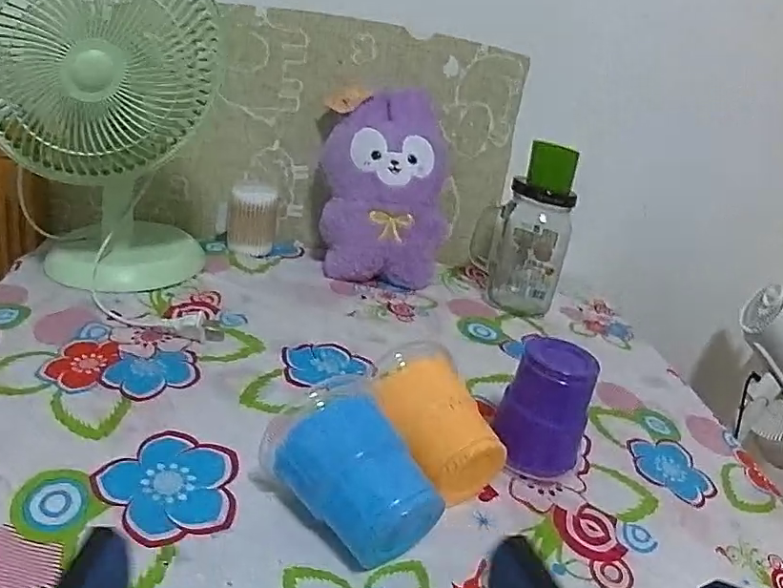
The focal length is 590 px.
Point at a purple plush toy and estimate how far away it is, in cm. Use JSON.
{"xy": [381, 156], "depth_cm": 58.6}
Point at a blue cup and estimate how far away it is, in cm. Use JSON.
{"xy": [338, 453], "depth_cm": 28.8}
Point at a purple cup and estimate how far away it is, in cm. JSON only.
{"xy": [539, 419], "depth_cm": 35.5}
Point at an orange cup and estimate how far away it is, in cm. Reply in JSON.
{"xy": [422, 397], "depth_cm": 33.5}
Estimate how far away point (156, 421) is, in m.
0.383
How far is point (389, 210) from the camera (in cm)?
59.2
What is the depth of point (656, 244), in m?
0.731
